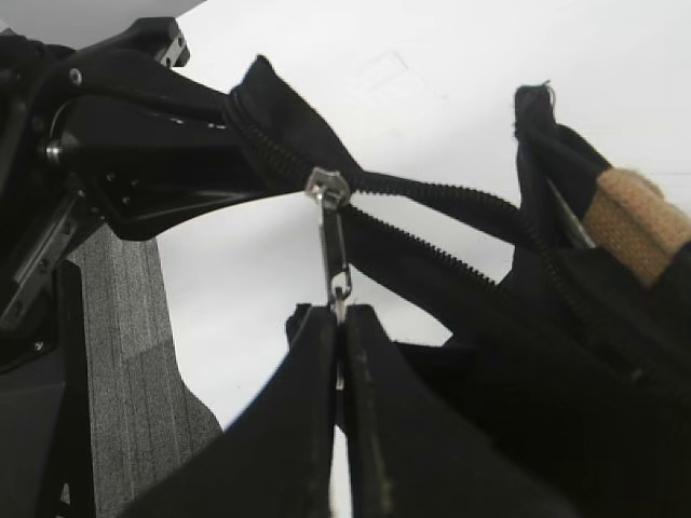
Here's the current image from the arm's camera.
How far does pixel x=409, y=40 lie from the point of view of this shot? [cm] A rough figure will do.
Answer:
43 centimeters
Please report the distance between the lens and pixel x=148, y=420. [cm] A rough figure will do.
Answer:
123 centimeters
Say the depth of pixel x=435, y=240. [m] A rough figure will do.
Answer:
0.35 meters
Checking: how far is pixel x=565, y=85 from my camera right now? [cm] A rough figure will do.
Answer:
36 centimeters
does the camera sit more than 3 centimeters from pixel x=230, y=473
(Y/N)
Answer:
Y
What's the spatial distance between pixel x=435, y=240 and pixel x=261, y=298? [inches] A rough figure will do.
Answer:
5 inches
